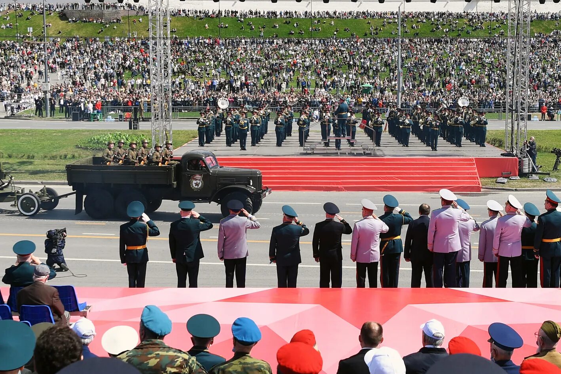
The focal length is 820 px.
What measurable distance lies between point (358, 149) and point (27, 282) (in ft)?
88.4

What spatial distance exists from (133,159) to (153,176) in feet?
4.98

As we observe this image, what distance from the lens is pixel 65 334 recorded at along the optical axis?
4964 millimetres

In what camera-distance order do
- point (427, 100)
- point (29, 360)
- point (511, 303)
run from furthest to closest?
point (427, 100) > point (511, 303) > point (29, 360)

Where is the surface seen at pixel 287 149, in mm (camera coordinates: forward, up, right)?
(36982, 1686, 320)

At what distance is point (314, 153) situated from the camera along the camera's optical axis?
115 feet

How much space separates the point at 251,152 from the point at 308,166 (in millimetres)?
3936

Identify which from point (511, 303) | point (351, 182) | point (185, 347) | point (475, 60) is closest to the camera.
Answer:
point (185, 347)

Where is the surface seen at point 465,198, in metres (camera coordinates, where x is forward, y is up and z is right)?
(27.89, -0.39, 6.33)

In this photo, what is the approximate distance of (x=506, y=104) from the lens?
36180 mm

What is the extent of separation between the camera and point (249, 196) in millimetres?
22582

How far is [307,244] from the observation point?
20.9 meters

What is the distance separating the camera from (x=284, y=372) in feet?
14.0

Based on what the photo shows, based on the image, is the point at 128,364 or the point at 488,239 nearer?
the point at 128,364

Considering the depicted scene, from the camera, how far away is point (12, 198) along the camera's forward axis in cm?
2559

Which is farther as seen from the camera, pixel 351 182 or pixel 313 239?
pixel 351 182

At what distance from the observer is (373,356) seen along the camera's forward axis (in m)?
5.07

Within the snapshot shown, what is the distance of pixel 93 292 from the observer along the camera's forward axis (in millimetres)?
14447

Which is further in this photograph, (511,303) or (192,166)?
(192,166)

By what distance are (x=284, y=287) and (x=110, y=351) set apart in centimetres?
909

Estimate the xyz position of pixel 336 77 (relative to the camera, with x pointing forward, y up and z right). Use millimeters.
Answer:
(64081, 8640, 4385)

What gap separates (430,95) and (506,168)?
25.1 meters

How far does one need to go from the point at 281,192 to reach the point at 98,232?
9.08 metres
